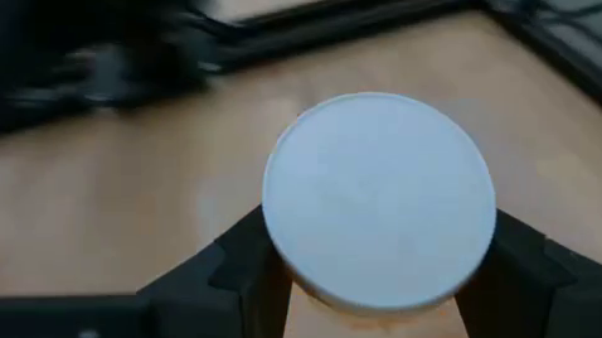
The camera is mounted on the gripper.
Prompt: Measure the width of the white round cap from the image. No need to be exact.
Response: About 4 cm.

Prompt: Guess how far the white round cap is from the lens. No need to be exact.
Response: About 8 cm.

